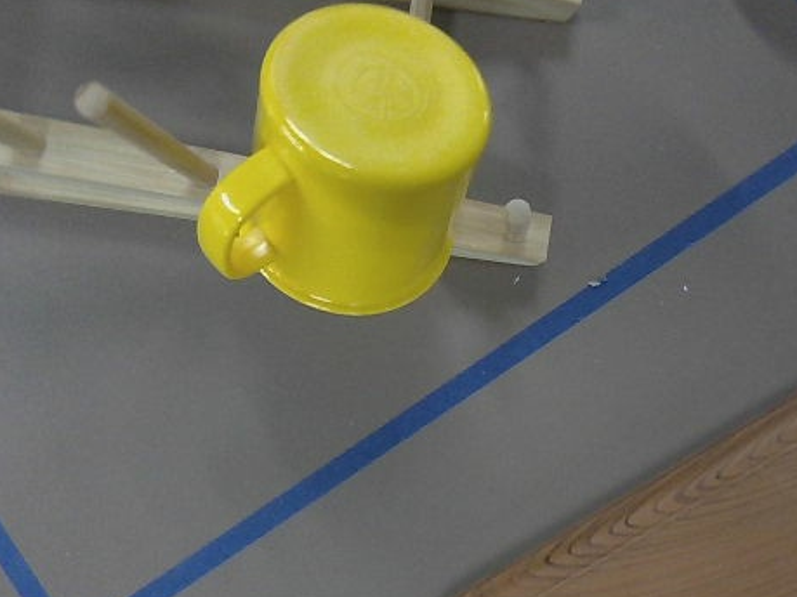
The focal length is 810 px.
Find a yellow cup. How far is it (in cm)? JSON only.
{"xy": [374, 113], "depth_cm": 22.1}
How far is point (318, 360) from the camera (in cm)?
33.0
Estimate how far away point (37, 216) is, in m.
0.335
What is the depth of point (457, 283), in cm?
32.7
